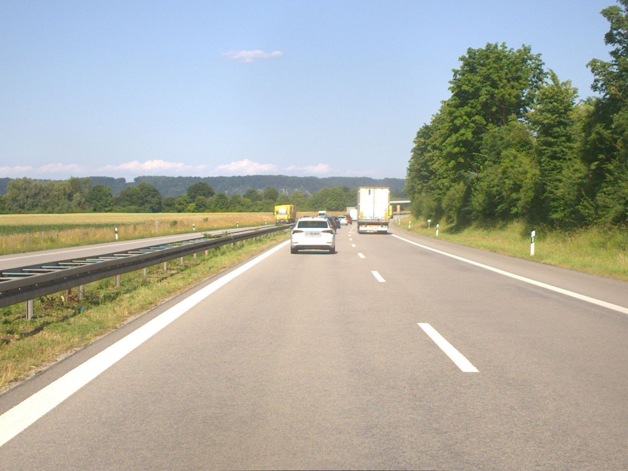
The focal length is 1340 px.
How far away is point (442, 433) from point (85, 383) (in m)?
3.98

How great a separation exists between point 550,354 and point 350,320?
192 inches

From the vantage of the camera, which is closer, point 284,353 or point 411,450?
point 411,450

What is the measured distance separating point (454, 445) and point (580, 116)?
197 feet

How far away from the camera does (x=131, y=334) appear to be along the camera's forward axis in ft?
55.5

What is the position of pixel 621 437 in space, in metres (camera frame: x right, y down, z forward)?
(2.14, 1.40, 9.35)

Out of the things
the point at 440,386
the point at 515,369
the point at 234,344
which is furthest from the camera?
the point at 234,344

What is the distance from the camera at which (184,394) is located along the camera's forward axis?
11.4 metres

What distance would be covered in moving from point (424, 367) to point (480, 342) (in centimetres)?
286

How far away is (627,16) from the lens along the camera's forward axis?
5202 centimetres

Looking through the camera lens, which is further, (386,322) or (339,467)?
(386,322)

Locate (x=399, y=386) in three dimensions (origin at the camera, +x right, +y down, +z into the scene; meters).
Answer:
(0.77, 1.34, 12.09)

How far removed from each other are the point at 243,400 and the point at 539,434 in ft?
8.99

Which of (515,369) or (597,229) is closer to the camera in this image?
(515,369)

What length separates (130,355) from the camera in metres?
14.5

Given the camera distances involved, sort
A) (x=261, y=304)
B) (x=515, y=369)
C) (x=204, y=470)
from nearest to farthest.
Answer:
(x=204, y=470), (x=515, y=369), (x=261, y=304)

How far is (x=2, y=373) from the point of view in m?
12.4

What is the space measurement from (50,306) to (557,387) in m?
10.2

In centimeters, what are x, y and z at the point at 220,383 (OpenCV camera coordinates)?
(-85, 133, 1221)

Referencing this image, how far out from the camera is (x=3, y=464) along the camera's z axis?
824 centimetres

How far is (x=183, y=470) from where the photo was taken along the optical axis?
806 centimetres

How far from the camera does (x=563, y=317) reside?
2034 centimetres

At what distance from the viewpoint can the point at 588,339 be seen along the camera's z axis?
1704cm
